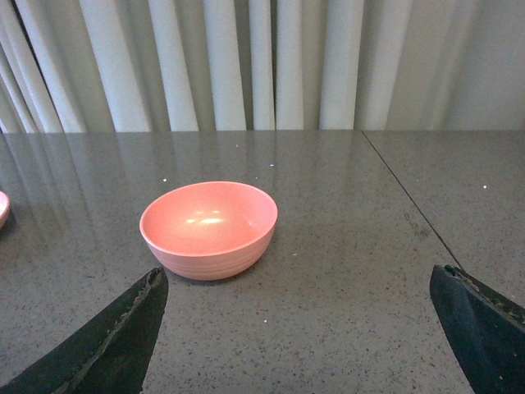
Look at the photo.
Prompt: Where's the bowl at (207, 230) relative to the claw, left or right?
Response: Aligning the TCP with the bowl at (207, 230) requires a shift to the left.

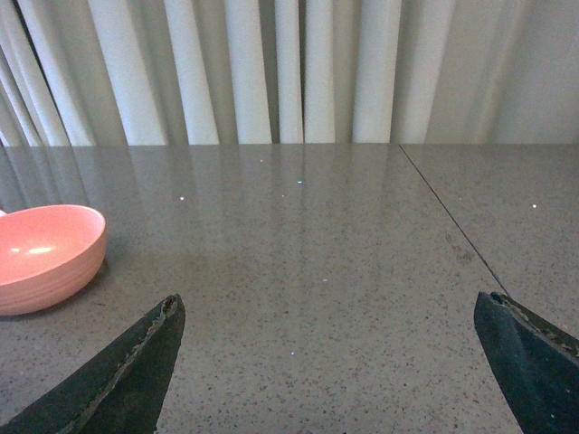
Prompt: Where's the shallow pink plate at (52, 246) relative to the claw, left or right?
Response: Aligning the TCP with the shallow pink plate requires a shift to the left.

